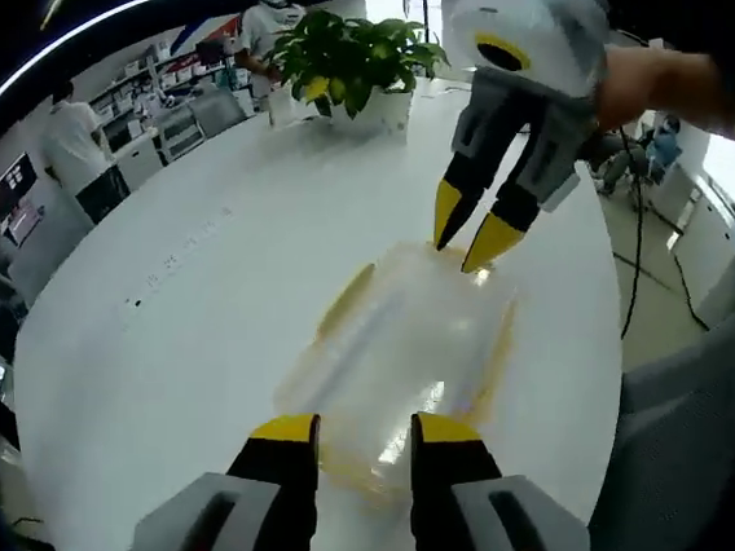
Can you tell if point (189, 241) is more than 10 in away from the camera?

Yep.

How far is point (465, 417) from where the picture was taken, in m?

0.19 m.

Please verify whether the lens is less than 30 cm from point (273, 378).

Yep.

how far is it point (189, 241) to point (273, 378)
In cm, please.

30 cm.

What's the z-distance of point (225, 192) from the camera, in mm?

471 mm.

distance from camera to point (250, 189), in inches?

18 in.

